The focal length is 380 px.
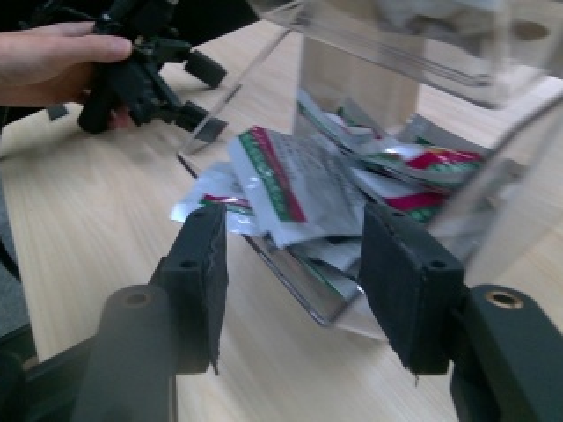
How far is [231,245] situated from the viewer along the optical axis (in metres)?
0.26

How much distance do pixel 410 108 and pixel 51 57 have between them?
0.27 metres

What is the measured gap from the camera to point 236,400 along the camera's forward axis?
0.627 feet

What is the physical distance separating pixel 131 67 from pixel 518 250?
0.29 m

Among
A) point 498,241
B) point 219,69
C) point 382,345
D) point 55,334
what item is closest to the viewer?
point 498,241

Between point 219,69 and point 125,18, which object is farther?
point 219,69

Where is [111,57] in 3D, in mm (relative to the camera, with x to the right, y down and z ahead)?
(-130, -117, 283)

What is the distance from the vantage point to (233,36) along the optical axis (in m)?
0.50

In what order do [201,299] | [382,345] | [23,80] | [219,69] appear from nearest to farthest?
[201,299], [382,345], [23,80], [219,69]

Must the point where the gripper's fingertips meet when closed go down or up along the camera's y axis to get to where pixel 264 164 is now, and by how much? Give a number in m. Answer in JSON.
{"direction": "up", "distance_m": 0.030}

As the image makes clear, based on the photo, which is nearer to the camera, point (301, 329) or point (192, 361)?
point (192, 361)

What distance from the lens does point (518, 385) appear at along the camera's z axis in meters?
0.05

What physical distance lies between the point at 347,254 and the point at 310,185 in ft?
0.12

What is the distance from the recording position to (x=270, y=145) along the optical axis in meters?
0.18

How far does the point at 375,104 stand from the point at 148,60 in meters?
0.19

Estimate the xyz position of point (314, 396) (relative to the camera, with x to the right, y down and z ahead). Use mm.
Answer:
(16, 92, 189)

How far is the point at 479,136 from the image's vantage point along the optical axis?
30.5 cm

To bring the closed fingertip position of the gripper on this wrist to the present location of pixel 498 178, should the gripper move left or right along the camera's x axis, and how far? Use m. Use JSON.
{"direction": "right", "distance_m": 0.076}

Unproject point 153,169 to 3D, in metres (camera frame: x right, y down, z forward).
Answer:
(-0.111, -0.036, 0.325)

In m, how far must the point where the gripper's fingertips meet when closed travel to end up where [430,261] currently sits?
0.04

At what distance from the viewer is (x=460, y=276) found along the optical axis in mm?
75

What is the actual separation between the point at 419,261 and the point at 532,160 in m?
0.10

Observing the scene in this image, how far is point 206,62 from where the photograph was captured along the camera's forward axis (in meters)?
0.39

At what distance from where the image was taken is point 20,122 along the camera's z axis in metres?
0.41

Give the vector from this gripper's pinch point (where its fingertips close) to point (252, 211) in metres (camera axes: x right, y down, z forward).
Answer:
(-0.016, -0.008, 0.055)

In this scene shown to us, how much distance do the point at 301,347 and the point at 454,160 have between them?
4.75 inches

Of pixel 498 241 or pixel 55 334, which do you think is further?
pixel 55 334
